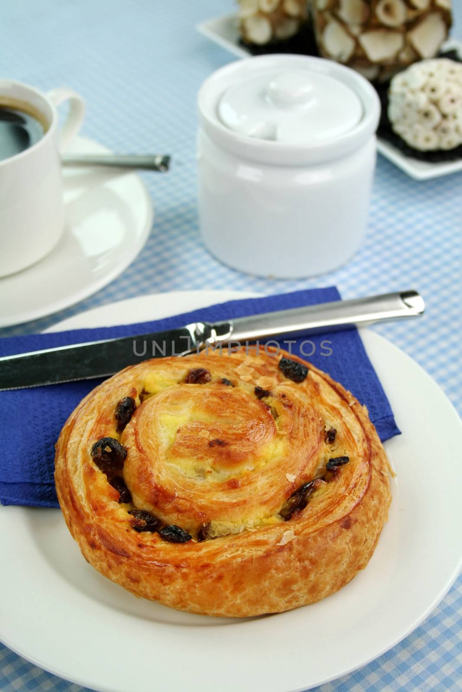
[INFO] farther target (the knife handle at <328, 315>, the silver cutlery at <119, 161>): silver cutlery
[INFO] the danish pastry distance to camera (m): 0.36
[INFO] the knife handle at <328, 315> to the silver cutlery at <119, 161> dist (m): 0.14
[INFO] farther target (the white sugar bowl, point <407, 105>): point <407, 105>
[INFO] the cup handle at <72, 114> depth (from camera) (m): 0.51
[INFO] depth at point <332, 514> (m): 0.36
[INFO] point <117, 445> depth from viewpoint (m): 0.37
